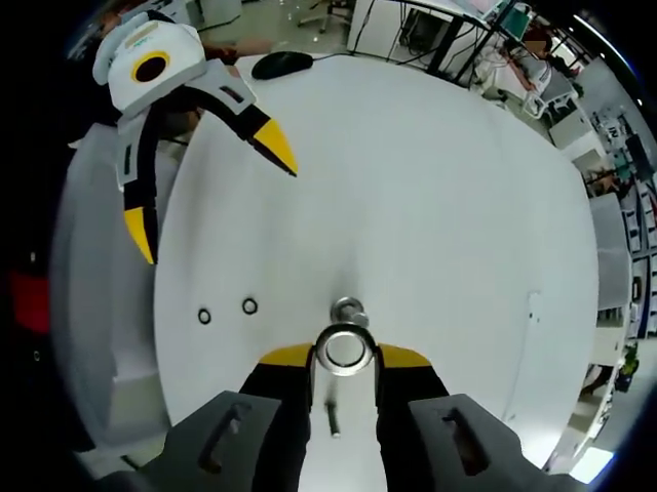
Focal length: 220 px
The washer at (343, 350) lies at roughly 22.2 centimetres from the camera.
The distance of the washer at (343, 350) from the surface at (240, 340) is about 11.5 centimetres.
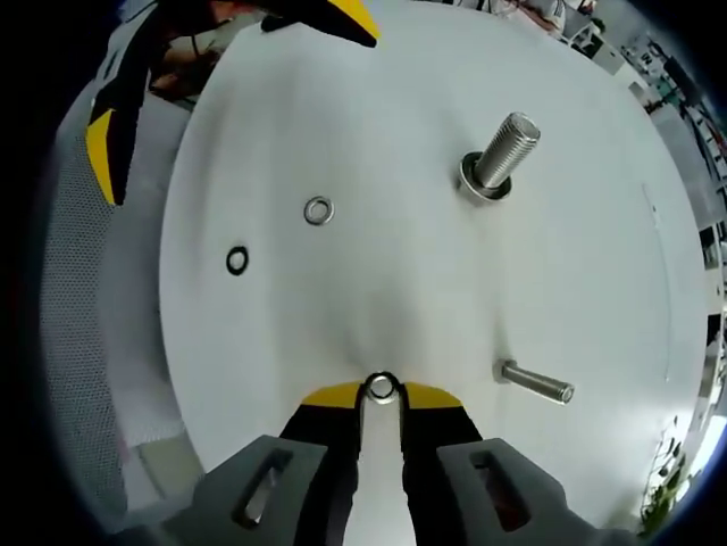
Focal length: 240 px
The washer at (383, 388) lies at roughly 12.4 centimetres from the camera.
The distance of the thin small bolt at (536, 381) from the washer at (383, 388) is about 8.2 centimetres.
